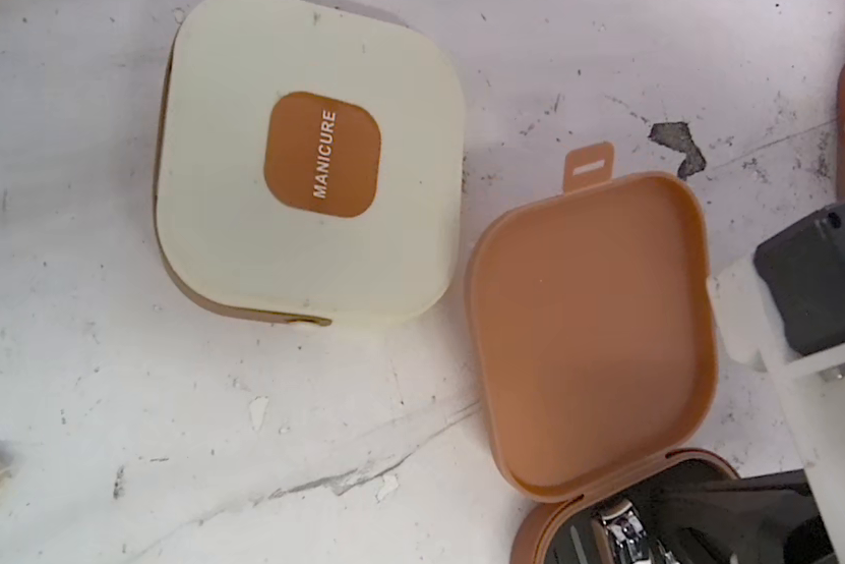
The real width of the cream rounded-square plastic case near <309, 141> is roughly 10.6 cm.
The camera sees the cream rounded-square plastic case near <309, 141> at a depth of 24.3 cm.
